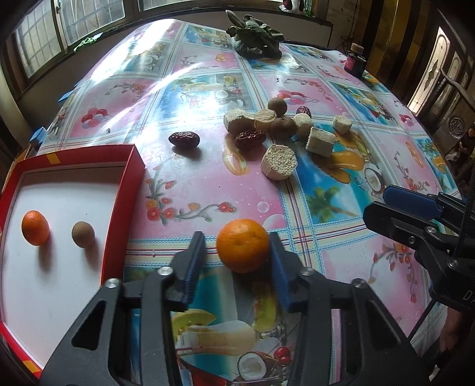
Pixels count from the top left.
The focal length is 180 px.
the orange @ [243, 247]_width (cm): 3.2
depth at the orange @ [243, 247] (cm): 10.0
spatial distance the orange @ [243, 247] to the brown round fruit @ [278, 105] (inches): 6.4
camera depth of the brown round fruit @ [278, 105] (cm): 18.7
